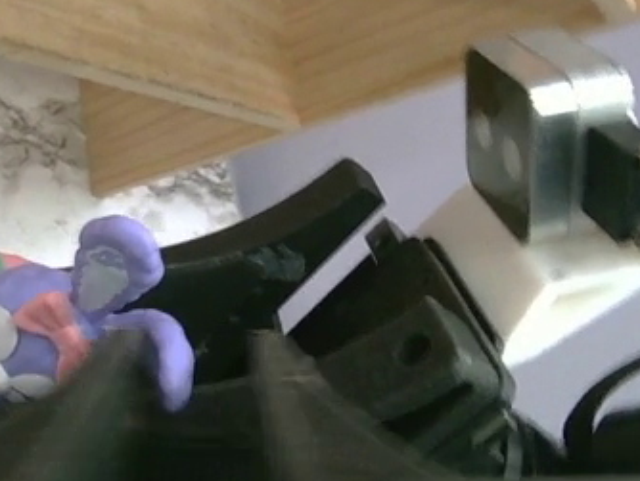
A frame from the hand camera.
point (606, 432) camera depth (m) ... 0.213
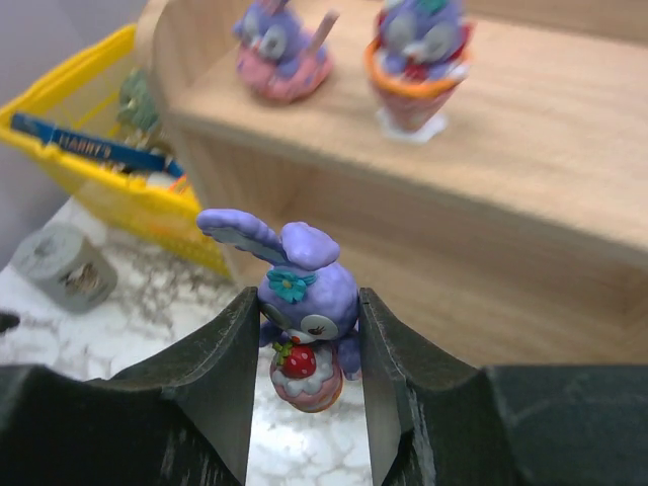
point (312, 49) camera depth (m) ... 0.235
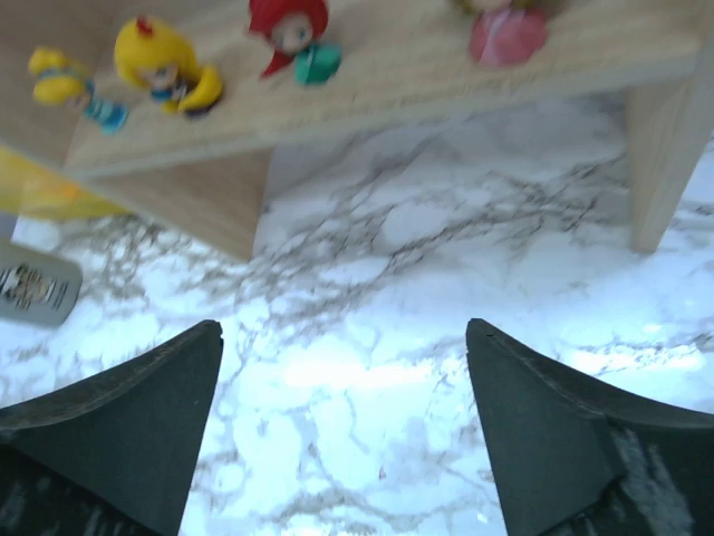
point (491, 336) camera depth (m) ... 0.122
